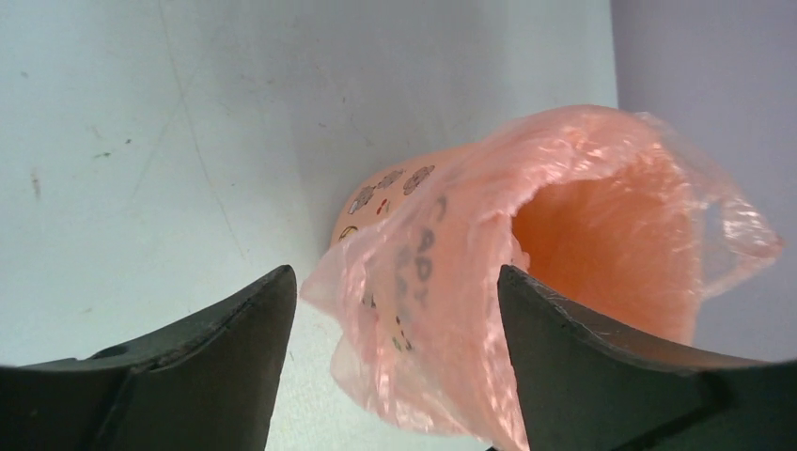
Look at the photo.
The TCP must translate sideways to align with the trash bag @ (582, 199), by 16.2 cm right.
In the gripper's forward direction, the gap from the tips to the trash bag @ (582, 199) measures 16.2 cm.
